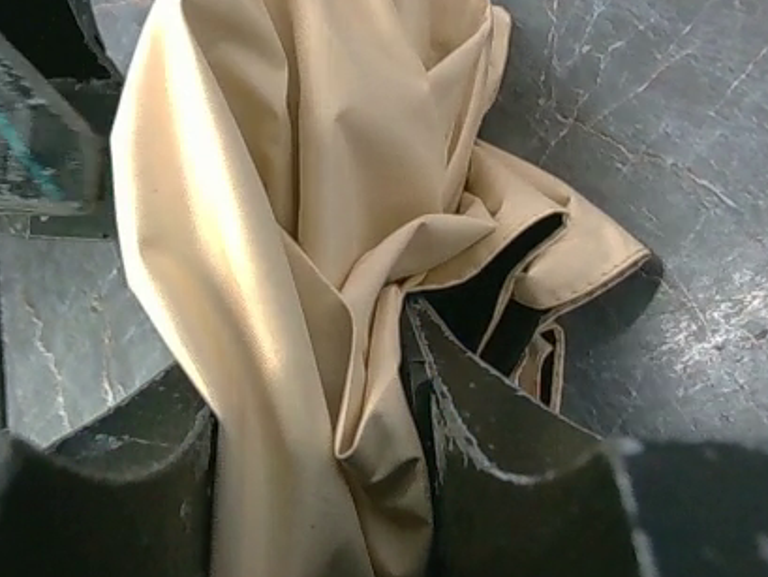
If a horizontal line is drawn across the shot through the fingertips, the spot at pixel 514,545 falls below it.
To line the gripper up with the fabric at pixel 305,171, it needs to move 0.003 metres to the left.
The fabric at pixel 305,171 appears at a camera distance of 0.108 metres.
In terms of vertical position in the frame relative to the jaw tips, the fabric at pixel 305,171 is further up.
